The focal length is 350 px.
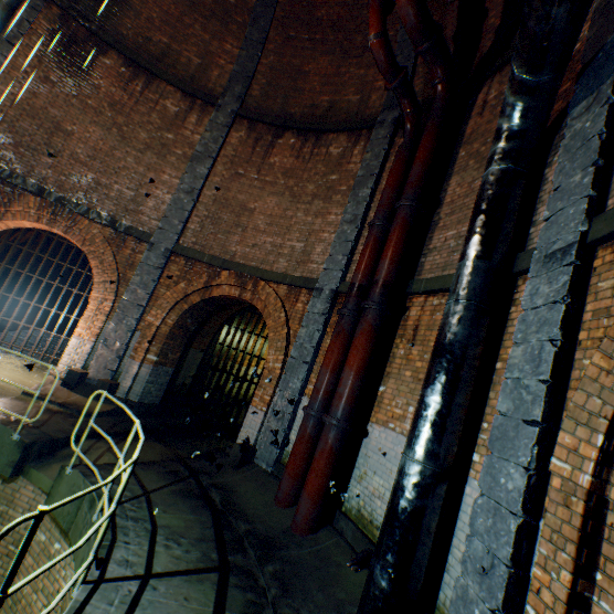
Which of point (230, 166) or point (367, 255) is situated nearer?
point (367, 255)

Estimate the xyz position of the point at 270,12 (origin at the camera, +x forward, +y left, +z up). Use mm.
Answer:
(11396, 1165, 9469)

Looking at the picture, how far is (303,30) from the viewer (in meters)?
11.4

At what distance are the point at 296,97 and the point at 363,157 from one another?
3943 millimetres

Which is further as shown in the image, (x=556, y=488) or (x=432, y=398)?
(x=432, y=398)

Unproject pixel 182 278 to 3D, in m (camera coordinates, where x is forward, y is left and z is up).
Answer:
(10.54, 3.62, 0.83)

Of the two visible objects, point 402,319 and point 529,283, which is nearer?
point 529,283

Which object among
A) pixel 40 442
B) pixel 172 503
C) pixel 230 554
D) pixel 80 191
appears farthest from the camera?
pixel 80 191

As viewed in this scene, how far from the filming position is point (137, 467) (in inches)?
266

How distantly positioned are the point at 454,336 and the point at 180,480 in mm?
5608

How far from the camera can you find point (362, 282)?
23.5 feet

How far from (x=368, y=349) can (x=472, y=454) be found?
2.49m

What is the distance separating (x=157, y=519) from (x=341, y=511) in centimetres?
283

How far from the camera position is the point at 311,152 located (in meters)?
10.7

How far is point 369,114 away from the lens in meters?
10.2

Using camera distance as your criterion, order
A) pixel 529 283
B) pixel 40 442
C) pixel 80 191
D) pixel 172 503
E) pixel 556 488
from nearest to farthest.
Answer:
pixel 556 488 < pixel 529 283 < pixel 172 503 < pixel 40 442 < pixel 80 191

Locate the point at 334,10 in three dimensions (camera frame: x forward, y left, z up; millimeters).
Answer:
(11059, -874, 9330)

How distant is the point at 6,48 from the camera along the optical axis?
926 centimetres

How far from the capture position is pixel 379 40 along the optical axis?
709cm

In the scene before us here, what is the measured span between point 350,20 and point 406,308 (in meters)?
9.89

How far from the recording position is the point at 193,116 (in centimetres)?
1146

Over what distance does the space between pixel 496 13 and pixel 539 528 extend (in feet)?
32.6

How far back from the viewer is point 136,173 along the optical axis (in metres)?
10.9
